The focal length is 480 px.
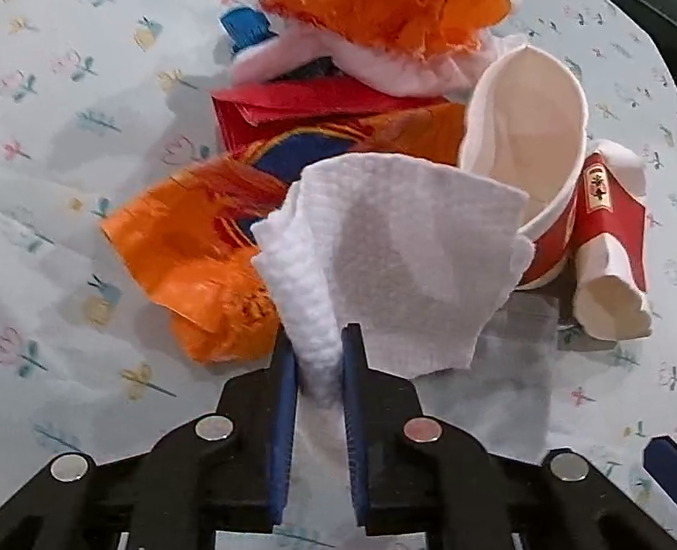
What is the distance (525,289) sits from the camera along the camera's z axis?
21.7 centimetres

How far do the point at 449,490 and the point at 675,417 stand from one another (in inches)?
10.02

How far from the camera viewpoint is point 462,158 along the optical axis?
0.15 metres

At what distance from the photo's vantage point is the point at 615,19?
323 mm

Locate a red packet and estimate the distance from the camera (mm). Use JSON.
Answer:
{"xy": [302, 104], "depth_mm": 169}

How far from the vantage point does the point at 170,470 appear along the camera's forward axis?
0.230ft

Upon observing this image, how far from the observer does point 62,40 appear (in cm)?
18.9

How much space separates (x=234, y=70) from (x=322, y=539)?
0.638ft

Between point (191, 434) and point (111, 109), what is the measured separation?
168mm

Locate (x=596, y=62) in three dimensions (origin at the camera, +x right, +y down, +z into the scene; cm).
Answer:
(19.4, -15.0, 29.1)

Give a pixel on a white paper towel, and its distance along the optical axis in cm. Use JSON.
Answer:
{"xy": [394, 252], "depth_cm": 13.2}

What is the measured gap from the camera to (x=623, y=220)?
19.0 centimetres

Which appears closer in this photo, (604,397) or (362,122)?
(362,122)

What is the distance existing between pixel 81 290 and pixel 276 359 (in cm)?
10.7

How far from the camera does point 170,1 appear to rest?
211mm

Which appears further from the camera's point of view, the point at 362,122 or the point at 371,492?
the point at 362,122

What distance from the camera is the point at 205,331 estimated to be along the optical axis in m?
0.16

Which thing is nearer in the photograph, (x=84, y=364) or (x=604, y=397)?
(x=84, y=364)

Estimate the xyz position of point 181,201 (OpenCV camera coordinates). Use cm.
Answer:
(-5.1, -2.3, 14.7)
